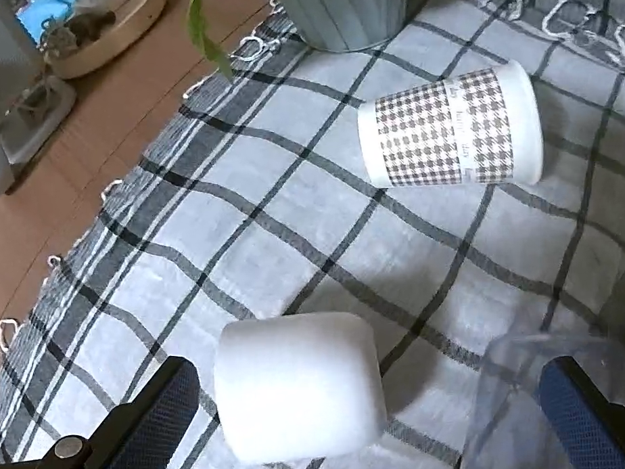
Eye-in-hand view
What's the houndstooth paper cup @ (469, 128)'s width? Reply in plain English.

Around 6 cm across.

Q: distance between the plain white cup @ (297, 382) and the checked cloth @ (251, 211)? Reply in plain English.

Approximately 14 cm.

